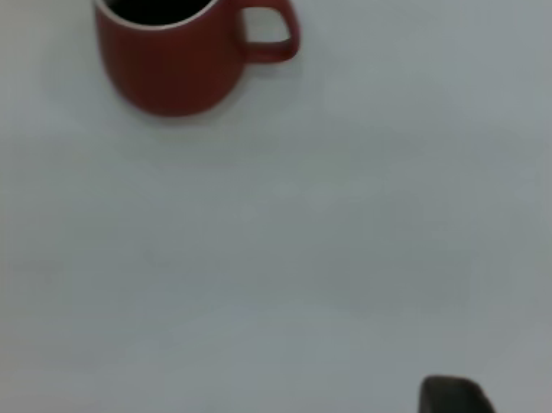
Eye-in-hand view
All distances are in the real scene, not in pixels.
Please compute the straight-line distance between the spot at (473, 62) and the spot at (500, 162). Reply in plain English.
The spot at (473, 62) and the spot at (500, 162) sit about 77 millimetres from each other.

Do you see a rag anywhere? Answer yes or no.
no

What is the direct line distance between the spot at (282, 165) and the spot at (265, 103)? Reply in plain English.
A straight line from the spot at (282, 165) to the spot at (265, 103) would be 48 millimetres long.

